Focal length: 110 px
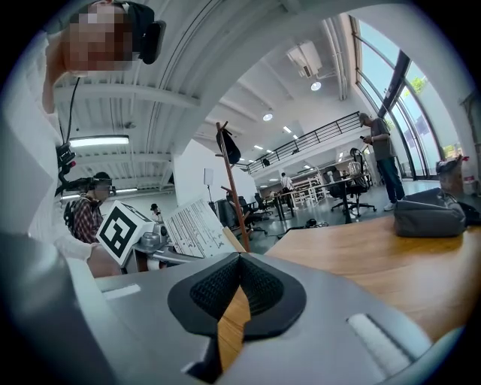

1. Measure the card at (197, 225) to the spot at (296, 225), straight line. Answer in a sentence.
As the crow flies, the card at (197, 225) to the spot at (296, 225) is 8 ft.
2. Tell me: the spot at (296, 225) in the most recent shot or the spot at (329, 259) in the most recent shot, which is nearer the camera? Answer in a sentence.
The nearer to the camera, of the spot at (296, 225) in the most recent shot and the spot at (329, 259) in the most recent shot, is the spot at (329, 259) in the most recent shot.
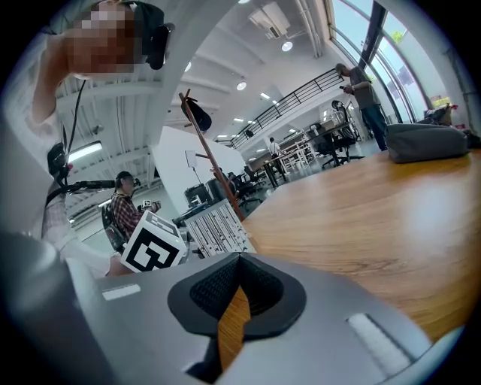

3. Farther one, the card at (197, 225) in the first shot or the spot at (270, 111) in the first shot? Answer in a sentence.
Looking at the card at (197, 225) in the first shot and the spot at (270, 111) in the first shot, the one further back is the spot at (270, 111) in the first shot.
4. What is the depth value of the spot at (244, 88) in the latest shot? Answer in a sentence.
The camera's distance to the spot at (244, 88) in the latest shot comes out to 15 ft.
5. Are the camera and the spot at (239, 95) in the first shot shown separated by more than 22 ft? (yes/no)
No
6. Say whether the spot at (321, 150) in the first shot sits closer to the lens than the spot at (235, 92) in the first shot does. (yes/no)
No
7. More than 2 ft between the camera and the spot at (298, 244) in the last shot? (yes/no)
No
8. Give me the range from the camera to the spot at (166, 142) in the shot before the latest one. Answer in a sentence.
The camera's distance to the spot at (166, 142) in the shot before the latest one comes out to 8 ft.
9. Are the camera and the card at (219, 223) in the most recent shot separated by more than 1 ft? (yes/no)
No
